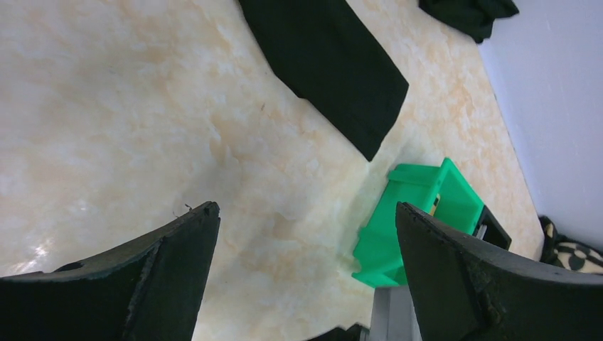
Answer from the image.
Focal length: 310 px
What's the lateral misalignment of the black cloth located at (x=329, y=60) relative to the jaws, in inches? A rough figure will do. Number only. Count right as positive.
+1
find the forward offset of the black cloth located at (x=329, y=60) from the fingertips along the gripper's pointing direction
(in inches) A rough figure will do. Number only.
9
